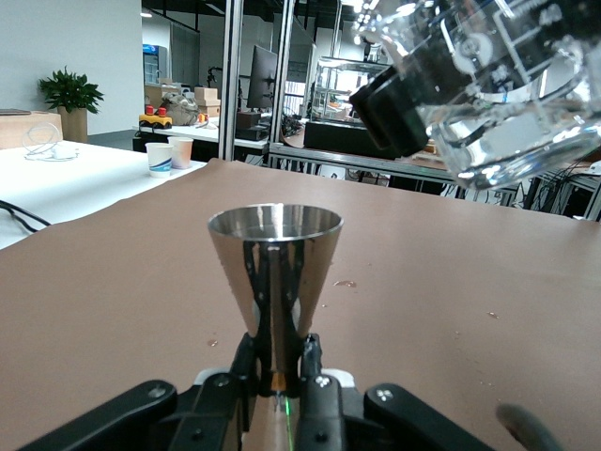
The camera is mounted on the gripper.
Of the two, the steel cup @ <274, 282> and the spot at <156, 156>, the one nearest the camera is the steel cup @ <274, 282>.
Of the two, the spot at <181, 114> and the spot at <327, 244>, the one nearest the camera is the spot at <327, 244>.
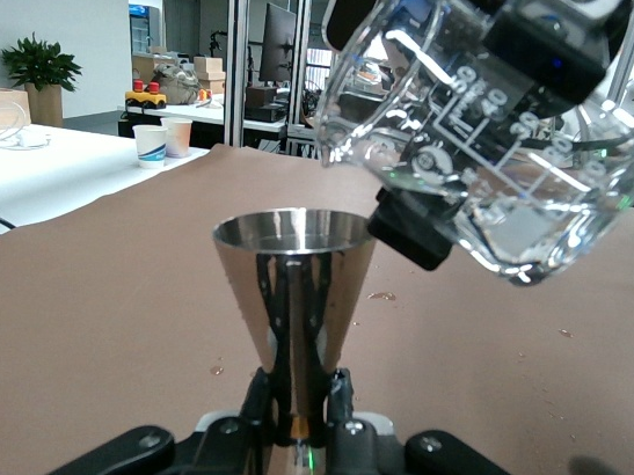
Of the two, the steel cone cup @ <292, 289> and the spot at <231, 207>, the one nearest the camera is the steel cone cup @ <292, 289>.
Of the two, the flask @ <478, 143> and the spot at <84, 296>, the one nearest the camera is the flask @ <478, 143>.
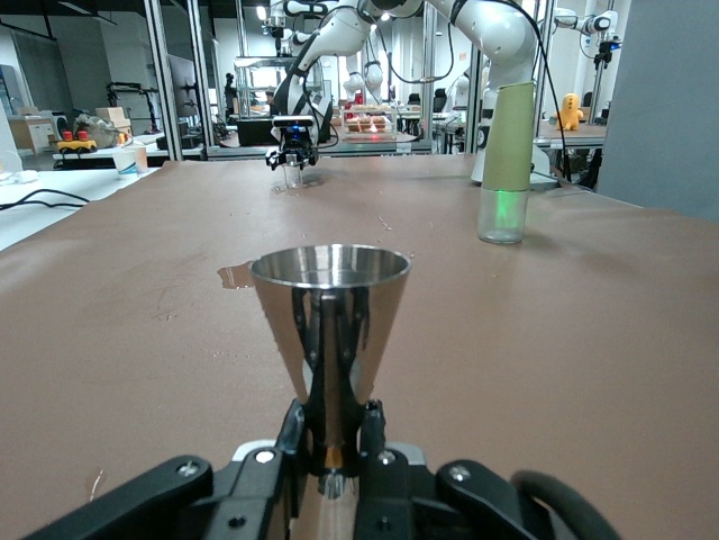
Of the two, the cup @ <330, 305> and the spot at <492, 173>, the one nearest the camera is the cup @ <330, 305>.
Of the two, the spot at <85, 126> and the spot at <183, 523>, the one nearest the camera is the spot at <183, 523>.
